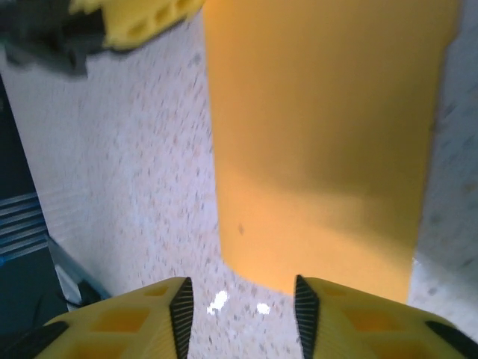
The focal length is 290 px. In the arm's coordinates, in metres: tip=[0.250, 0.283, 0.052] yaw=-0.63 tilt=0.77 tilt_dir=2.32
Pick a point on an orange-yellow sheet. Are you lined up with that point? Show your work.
Orange-yellow sheet: at (324, 86)
Where the gripper would land if lowered vertically: (317, 238)
Offset right in the picture ≈ -0.001 m
Offset up in the picture ≈ 0.061 m
Picture right, in the arm's axes = (cos(yaw), sin(yaw)) = (cos(-0.63), sin(-0.63)) = (0.808, -0.589)
Picture up, in the arm's axes = (-sin(yaw), cos(yaw)) = (0.589, 0.808)
Move = offset right × picture right + offset up × picture up = -0.001 × (0.808, -0.589) + 0.061 × (0.589, 0.808) = (0.035, 0.050) m
Target = tip + move = (0.250, 0.283) + (0.035, 0.050) = (0.285, 0.333) m
Distance to move = √(0.035² + 0.050²) = 0.061 m
Lined up (within 0.02 m)? 0.061 ≥ 0.02, so no
